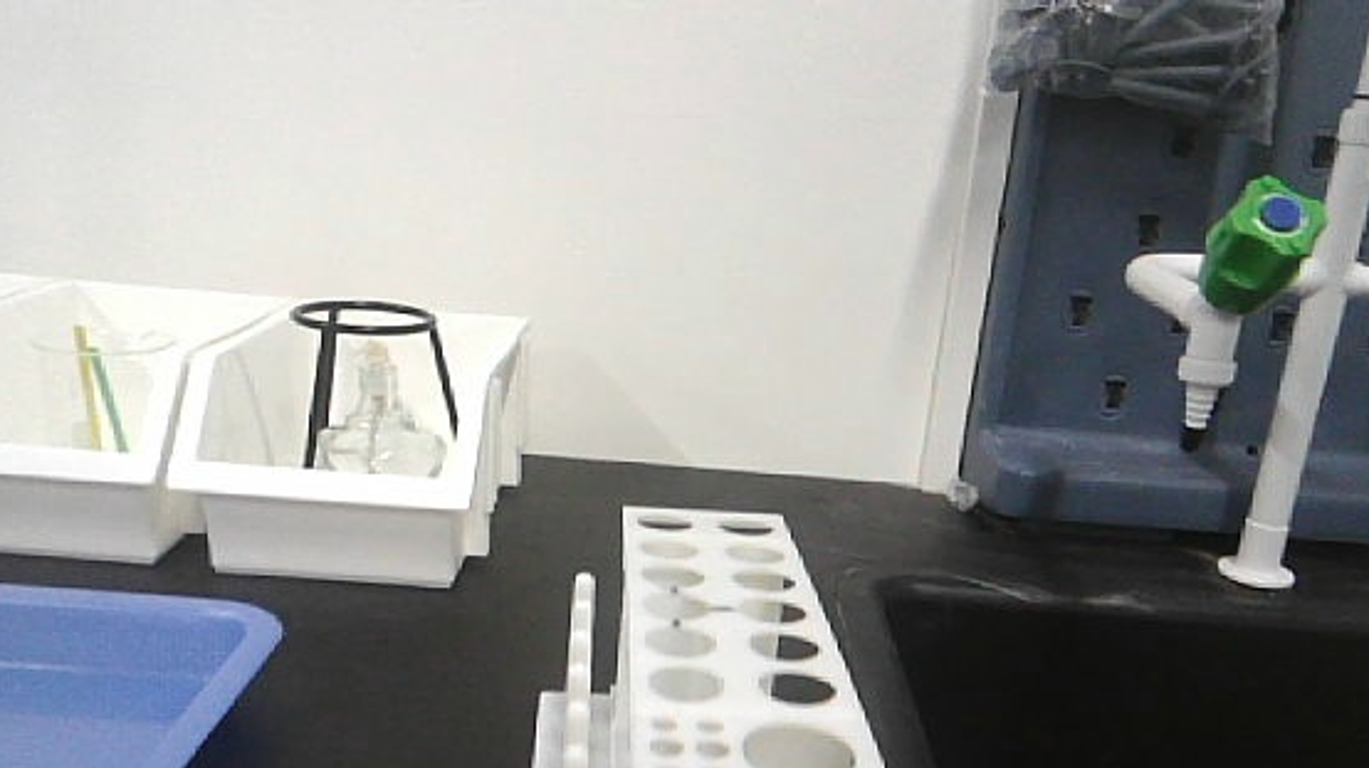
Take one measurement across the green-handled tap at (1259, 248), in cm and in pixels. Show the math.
Real span ≈ 3.9 cm
Endpoints: (1219, 222), (1297, 274)
Span in the image = √((1297 - 1219)² + (274 - 222)²) = 94 px
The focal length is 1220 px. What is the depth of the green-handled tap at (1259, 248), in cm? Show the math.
Depth = focal length × real span / span in the image = 1220 × 3.9 / 94 = 50.6 cm
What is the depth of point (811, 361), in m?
0.89
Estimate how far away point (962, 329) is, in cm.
86.6
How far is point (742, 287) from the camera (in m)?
0.87
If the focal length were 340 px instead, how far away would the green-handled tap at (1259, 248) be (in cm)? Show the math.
Depth = focal length × real span / span in the image = 340 × 3.9 / 94 = 14.1 cm
